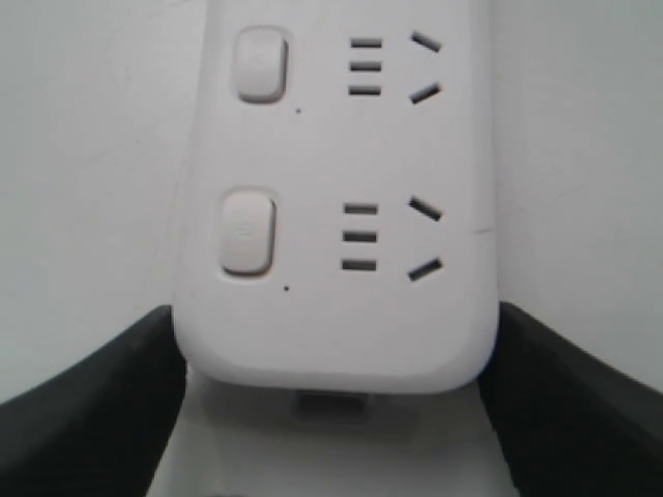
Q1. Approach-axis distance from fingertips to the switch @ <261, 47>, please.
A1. 1.5 centimeters

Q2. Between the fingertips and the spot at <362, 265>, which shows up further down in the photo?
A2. the fingertips

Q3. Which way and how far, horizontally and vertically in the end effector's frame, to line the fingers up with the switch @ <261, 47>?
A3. 1.6 centimeters left and 6.9 centimeters up

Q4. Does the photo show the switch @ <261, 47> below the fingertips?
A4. no

